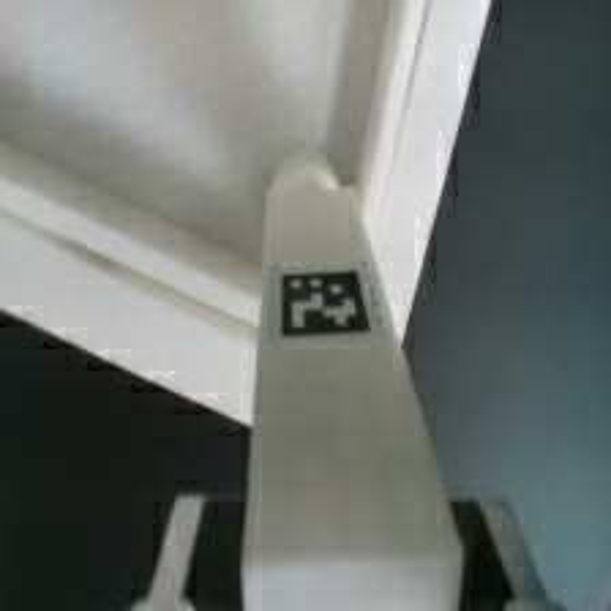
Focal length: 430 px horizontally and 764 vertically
How far off is the point at 233,225 from whoever took this picture? (in inches) Return JSON. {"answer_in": 7.5}
What depth would a depth sensor at the camera report for the point at 118,124? (in inches) Return JSON. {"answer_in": 7.0}
From this vantage point, how far off is the point at 99,388? (in inches) Return JSON. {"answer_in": 8.0}
What is the Euclidean distance between the point at 576,426 and the point at 99,388? (in inches) Return JSON. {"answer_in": 9.3}
How far off is the point at 118,574 from the point at 132,525? (in inches) Return JSON. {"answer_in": 0.8}
